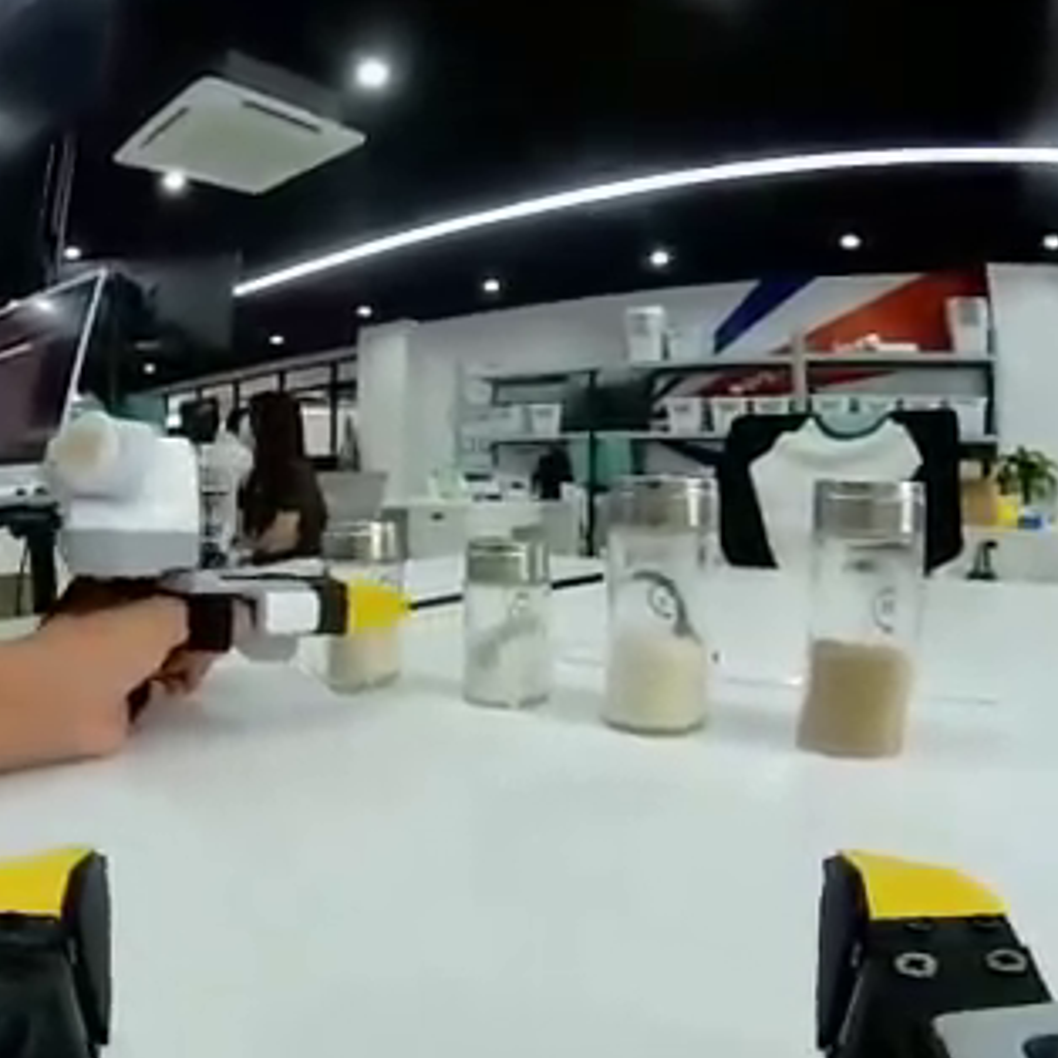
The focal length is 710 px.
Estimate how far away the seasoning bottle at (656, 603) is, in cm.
33.5
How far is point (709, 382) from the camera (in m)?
5.040
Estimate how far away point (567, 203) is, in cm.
379.9
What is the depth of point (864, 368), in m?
4.301
